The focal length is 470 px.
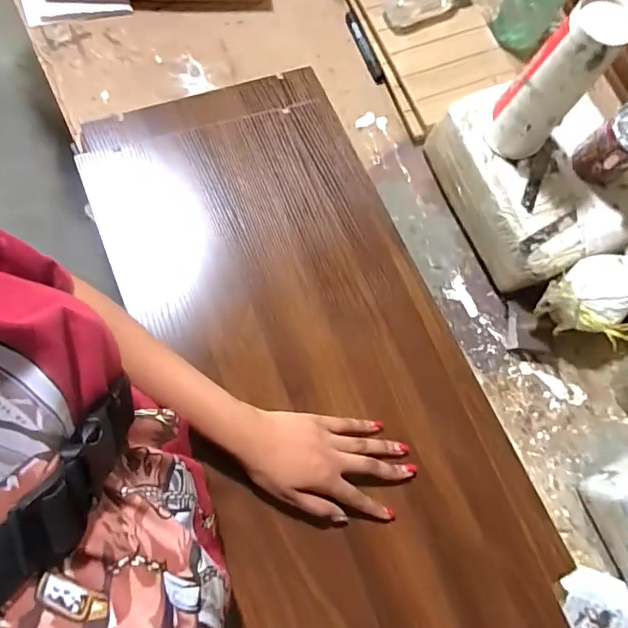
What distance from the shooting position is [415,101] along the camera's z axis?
76.9cm

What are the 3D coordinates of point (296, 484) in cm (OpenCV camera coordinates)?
(-1.9, 16.6, 44.4)

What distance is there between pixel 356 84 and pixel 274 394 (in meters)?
0.554

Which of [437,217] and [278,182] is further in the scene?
[437,217]

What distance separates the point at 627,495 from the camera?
0.588m

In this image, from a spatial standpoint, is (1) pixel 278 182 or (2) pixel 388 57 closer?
(1) pixel 278 182

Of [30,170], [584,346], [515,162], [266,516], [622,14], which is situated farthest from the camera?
[30,170]

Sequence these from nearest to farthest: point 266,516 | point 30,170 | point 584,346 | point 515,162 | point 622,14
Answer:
point 266,516 → point 622,14 → point 515,162 → point 584,346 → point 30,170

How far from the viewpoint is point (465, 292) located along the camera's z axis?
716 mm

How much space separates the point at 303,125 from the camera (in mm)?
644

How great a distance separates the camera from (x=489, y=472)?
1.758ft

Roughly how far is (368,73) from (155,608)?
0.798m

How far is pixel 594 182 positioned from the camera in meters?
0.672

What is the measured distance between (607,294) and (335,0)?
0.646m

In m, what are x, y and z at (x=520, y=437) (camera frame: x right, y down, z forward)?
(0.277, 0.171, 0.661)

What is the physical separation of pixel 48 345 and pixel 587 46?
0.568 m

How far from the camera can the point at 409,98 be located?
77.7cm

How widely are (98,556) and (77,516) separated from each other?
1.05 inches

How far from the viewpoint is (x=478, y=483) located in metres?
0.531

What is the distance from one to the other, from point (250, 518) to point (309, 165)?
1.421 feet

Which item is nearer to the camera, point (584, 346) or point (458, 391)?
point (458, 391)

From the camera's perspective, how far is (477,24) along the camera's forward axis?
2.673 ft

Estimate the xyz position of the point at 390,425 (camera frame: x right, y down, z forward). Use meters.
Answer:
(0.085, 0.130, 0.541)
